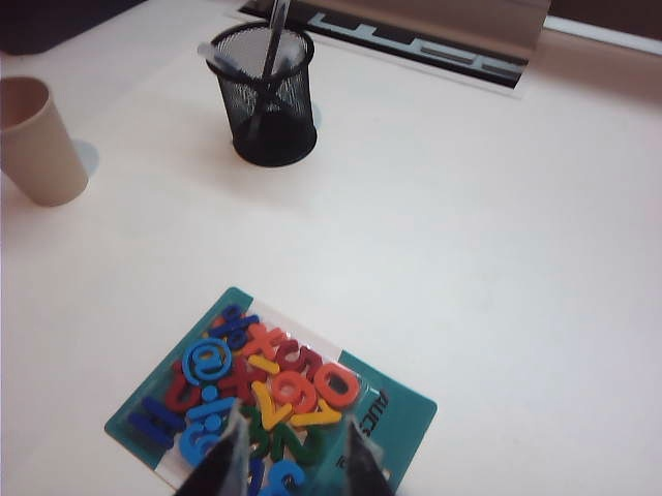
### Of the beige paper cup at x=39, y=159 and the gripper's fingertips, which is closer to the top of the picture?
The beige paper cup at x=39, y=159.

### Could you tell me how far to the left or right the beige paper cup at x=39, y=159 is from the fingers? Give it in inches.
Left 9.3 in.

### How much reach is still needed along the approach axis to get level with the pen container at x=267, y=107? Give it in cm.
34.0 cm.

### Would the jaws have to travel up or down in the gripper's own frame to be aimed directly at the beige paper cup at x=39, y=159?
Down.

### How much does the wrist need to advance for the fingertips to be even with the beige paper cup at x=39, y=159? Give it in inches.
11.5 in.

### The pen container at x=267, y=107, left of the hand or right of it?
Left.

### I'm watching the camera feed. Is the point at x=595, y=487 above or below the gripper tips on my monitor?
Below.

